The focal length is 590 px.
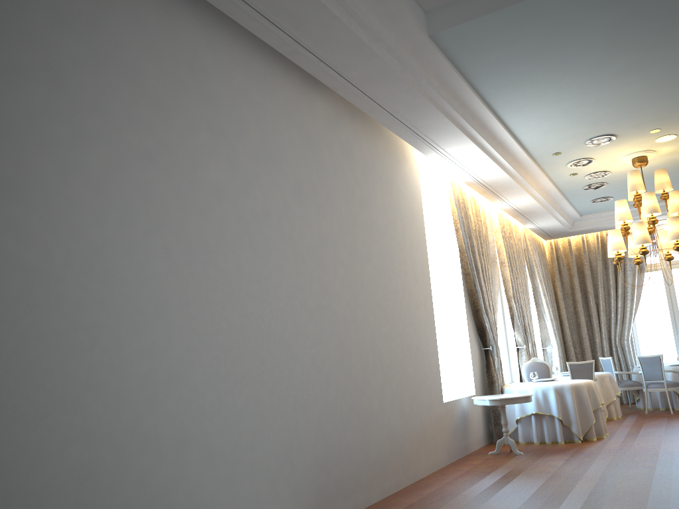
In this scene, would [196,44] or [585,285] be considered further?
[585,285]

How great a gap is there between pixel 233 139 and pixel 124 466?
2.56 meters

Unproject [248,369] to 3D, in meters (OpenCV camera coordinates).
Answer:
(-0.68, 0.87, 4.43)

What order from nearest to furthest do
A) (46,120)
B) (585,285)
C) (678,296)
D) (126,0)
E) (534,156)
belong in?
(46,120) → (126,0) → (534,156) → (585,285) → (678,296)

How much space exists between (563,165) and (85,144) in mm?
8184

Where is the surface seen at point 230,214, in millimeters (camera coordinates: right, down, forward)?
(-840, -309, 4529)

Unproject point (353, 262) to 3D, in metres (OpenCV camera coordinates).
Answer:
(0.15, 0.08, 6.16)

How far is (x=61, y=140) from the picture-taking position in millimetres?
3335

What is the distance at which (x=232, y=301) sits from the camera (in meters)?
4.39

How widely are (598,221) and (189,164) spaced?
11.7m

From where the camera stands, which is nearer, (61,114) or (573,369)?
(61,114)

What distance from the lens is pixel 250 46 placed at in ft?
16.9

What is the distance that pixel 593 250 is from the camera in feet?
47.4

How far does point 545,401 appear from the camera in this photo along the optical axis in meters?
8.66

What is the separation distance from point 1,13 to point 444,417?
21.3ft

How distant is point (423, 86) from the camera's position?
6.10m

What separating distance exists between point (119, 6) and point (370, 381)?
160 inches

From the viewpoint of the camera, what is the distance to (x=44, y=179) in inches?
126

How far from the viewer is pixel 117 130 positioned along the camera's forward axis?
3.69 m

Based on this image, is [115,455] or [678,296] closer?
[115,455]

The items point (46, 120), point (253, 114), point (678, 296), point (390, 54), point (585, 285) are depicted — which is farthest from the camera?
point (678, 296)

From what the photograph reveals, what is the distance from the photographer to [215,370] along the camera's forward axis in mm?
4114

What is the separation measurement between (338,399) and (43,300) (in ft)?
9.99
